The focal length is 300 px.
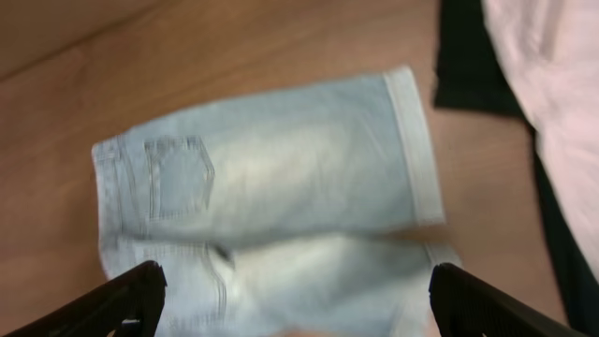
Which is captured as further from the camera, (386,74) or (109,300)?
(386,74)

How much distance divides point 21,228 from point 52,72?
32.0cm

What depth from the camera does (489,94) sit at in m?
0.366

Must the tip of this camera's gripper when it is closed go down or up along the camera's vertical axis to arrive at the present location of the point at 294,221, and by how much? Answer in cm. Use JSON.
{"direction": "down", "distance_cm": 4.4}

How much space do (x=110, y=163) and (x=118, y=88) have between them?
137 millimetres

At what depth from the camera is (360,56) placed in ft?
1.391

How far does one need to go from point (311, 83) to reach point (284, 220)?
0.203 meters

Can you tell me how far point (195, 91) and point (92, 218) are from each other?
30.7 cm

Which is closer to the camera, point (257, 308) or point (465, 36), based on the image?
point (465, 36)

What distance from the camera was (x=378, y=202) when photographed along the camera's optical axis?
409mm

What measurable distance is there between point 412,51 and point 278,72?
191mm

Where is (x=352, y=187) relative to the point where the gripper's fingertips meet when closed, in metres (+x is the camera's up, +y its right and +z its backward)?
(0.007, 0.077, -0.325)

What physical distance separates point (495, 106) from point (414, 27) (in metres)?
0.147

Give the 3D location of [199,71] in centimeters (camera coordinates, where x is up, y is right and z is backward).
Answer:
(15.8, -16.0, -50.0)

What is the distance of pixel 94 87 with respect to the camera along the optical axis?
0.567 meters

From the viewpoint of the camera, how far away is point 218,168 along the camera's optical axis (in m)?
0.482

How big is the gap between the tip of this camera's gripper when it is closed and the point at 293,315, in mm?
386

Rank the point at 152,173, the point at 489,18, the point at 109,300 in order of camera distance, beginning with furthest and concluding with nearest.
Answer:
the point at 152,173, the point at 489,18, the point at 109,300

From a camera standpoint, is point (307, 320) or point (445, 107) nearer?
point (445, 107)

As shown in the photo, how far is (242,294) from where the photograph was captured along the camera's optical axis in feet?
1.511

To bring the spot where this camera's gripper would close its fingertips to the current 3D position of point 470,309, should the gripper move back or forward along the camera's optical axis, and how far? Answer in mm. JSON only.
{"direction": "back", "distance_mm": 21}

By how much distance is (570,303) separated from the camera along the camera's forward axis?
339 mm

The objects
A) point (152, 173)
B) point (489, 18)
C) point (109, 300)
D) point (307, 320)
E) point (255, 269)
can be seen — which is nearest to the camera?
point (109, 300)

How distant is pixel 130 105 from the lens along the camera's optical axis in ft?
1.768

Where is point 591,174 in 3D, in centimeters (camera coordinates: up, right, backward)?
(-0.8, 31.2, -31.8)

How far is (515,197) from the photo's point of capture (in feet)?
1.192

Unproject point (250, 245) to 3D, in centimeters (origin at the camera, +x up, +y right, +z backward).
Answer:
(-11.9, -7.0, -46.1)
